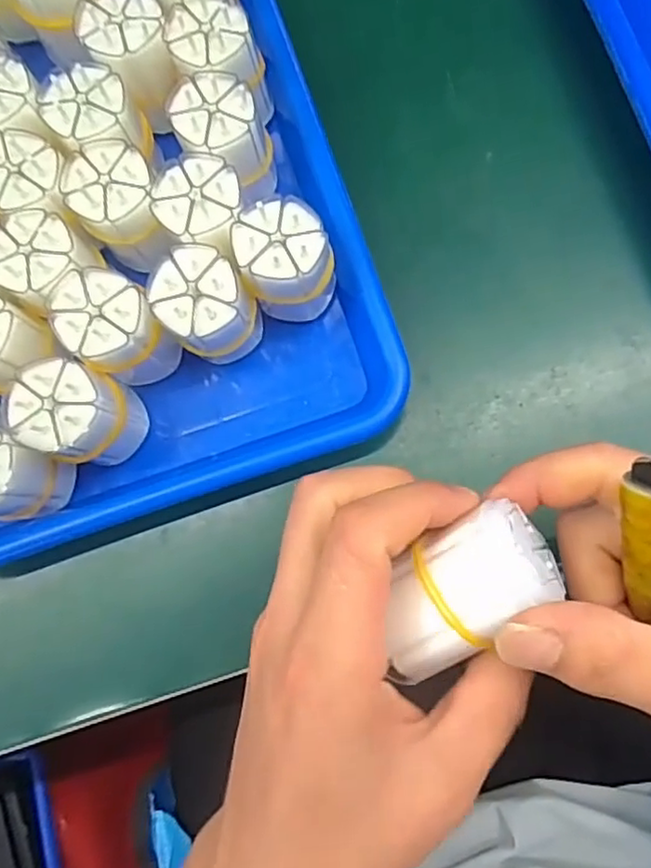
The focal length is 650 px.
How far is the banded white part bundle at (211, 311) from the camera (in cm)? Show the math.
Edges: (170, 254), (246, 355)
True size ~ 5.8 cm
Size in the image = sqrt((246 - 170)**2 + (355 - 254)**2) = 126 px
Depth = focal length * true size / size in the image = 650 * 5.8 / 126 = 29.9 cm
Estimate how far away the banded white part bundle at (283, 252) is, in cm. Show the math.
Edges: (284, 196), (284, 321)
True size ~ 5.8 cm
Size in the image = 321 - 196 = 125 px
Depth = focal length * true size / size in the image = 650 * 5.8 / 125 = 30.2 cm
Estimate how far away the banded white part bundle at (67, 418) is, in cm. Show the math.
Edges: (3, 411), (147, 411)
True size ~ 6.4 cm
Size in the image = 147 - 3 = 144 px
Depth = focal length * true size / size in the image = 650 * 6.4 / 144 = 28.9 cm
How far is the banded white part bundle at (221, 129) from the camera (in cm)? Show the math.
Edges: (196, 73), (251, 201)
True size ~ 6.6 cm
Size in the image = sqrt((251 - 196)**2 + (201 - 73)**2) = 139 px
Depth = focal length * true size / size in the image = 650 * 6.6 / 139 = 30.9 cm
